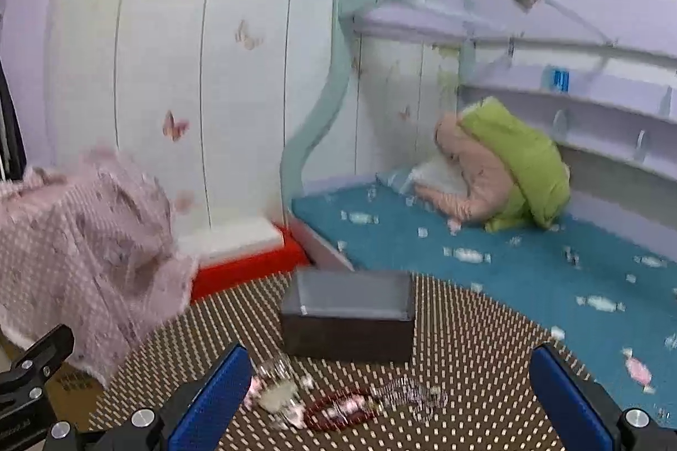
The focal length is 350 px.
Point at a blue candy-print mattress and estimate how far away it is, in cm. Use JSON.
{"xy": [636, 315], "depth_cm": 86.3}
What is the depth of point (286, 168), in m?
1.58
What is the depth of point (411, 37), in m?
1.65
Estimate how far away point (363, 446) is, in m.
0.27
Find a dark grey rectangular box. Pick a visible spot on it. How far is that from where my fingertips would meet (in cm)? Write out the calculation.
Where the fingertips would meet: pixel (392, 344), depth ≈ 12.9 cm
Dark grey rectangular box: pixel (333, 315), depth ≈ 33.7 cm
Forward = object depth − fingertip depth = 33.7 − 12.9 = 20.8 cm
Right of the fingertips ≈ -5.7 cm
Down from the fingertips ≈ 2.9 cm
Straight-line distance = √(forward² + right² + down²) = √(20.8² + (-5.7)² + 2.9²) = 21.8 cm
